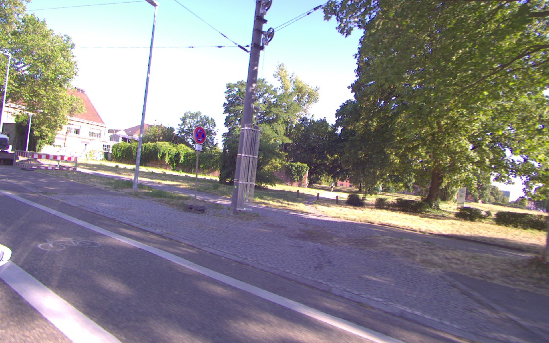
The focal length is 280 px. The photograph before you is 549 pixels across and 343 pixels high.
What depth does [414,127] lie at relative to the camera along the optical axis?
1156cm

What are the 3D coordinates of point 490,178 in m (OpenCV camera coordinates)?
(15.51, -0.06, 20.35)

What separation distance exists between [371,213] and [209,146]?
5323 centimetres

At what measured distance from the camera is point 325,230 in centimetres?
928

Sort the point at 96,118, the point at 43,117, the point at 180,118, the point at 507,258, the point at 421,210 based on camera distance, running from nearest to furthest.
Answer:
the point at 507,258 → the point at 421,210 → the point at 43,117 → the point at 180,118 → the point at 96,118

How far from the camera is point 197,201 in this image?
40.8ft

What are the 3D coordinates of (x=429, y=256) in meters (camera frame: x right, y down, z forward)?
(3.70, 1.79, 6.79)

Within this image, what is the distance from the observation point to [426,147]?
12.4 m

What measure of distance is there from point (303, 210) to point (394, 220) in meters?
4.06

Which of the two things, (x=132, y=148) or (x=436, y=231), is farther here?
(x=132, y=148)

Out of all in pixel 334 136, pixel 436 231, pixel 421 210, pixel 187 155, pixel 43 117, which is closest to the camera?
pixel 436 231

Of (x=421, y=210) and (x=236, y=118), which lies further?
(x=236, y=118)

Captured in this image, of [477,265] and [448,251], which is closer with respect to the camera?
[477,265]

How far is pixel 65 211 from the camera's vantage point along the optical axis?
25.4 feet

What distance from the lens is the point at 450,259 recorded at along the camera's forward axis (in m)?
6.67

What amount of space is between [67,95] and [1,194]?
28.5 meters

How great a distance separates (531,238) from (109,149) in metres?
72.2

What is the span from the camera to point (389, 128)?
14444mm

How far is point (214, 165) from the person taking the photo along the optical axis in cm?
4841

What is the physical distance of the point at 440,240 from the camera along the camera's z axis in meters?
9.38

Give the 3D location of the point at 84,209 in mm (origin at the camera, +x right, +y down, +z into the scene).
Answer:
(-5720, 884, 8427)

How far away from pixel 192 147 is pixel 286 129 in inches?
774

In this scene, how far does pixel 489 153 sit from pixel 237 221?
49.3ft
